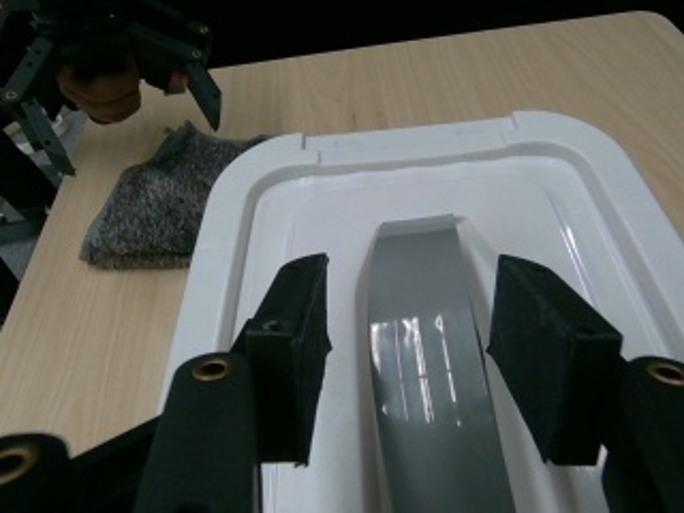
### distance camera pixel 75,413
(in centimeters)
28.5

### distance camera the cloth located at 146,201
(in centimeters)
32.6

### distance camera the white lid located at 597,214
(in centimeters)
16.9

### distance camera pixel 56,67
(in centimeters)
29.4

